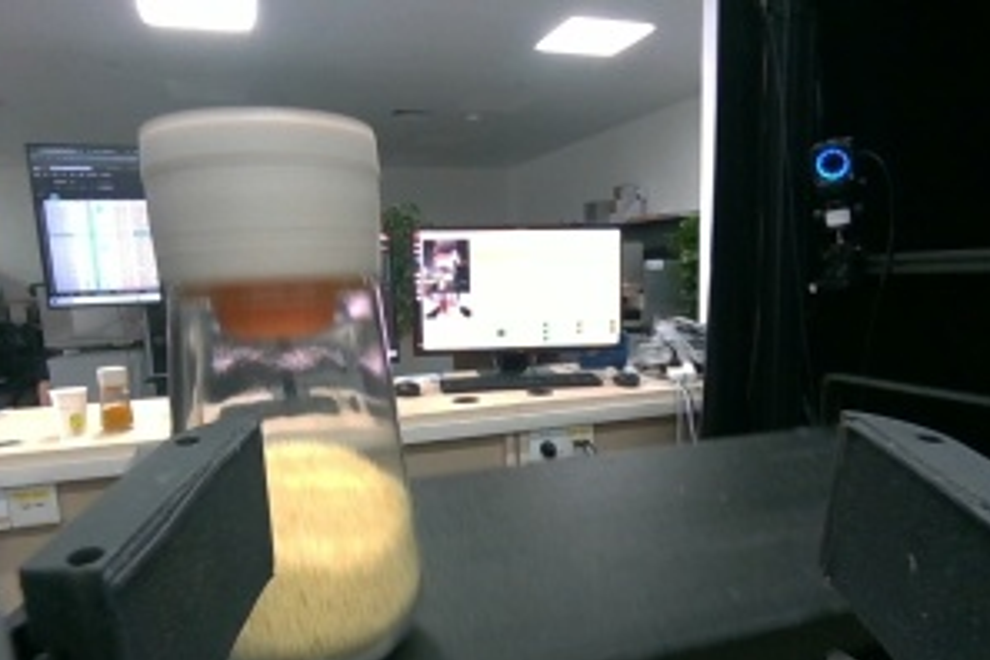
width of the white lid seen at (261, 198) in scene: 35 mm
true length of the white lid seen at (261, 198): 52 mm
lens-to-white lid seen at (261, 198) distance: 156 mm
